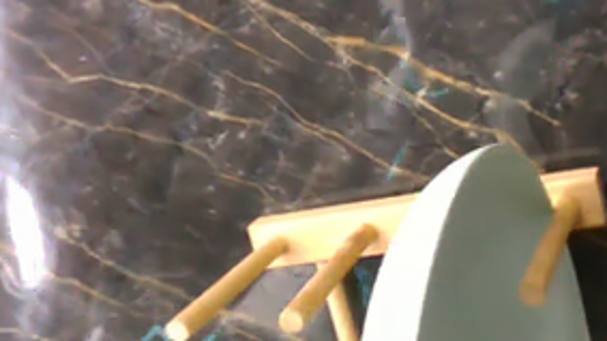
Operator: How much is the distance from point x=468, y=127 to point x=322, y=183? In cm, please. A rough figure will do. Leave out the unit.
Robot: 7
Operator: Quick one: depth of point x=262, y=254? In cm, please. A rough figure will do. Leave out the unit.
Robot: 41
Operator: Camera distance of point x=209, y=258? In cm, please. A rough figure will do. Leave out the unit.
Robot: 45
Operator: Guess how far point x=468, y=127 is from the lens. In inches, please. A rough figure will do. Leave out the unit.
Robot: 16
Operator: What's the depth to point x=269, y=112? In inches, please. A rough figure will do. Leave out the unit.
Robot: 17
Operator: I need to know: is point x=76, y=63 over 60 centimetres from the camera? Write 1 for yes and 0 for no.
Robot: 0
